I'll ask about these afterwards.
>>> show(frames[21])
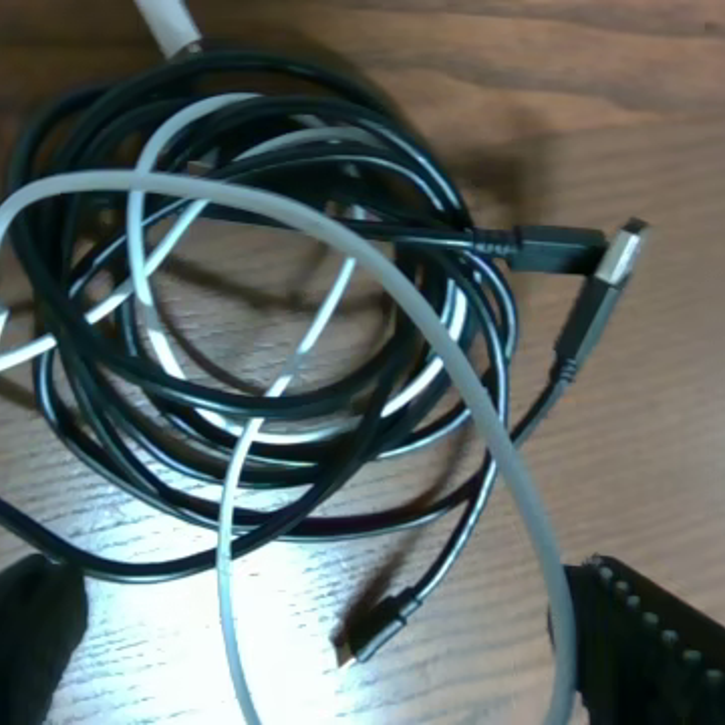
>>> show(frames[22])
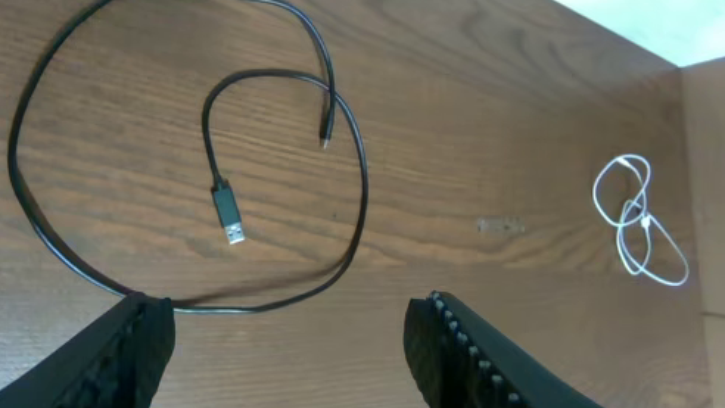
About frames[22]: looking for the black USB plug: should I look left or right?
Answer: left
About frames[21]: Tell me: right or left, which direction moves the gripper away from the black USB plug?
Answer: left
